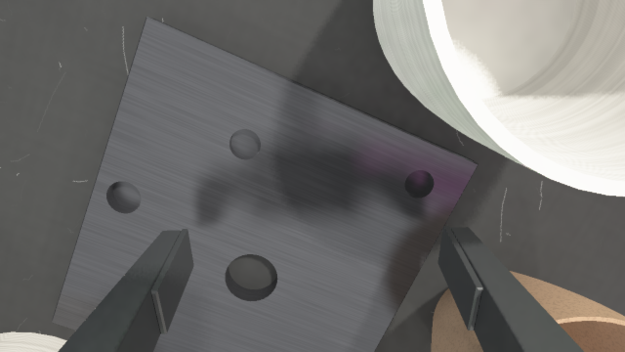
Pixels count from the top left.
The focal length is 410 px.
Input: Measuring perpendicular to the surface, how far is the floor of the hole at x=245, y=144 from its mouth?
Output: around 0.004m
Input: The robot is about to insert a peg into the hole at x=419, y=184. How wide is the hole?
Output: around 0.011m
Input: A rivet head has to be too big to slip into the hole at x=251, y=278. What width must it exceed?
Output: around 0.021m
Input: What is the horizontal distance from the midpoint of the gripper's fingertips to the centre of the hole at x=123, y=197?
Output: around 0.071m
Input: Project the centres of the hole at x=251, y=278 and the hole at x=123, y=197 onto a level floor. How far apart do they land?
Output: around 0.057m
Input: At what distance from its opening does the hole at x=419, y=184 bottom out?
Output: around 0.006m
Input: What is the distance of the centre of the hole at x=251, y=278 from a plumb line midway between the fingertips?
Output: around 0.034m
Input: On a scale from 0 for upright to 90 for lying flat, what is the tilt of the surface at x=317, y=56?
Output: around 90°
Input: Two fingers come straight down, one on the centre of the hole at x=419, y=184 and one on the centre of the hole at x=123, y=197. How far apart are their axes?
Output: around 0.110m
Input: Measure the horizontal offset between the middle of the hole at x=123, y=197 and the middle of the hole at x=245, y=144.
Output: around 0.050m
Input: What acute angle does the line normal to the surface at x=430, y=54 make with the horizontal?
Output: around 0°
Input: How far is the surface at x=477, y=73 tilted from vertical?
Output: around 90°
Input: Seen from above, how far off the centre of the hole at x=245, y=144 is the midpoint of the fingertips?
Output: around 0.040m
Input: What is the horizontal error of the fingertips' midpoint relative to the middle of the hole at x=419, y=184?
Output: around 0.042m
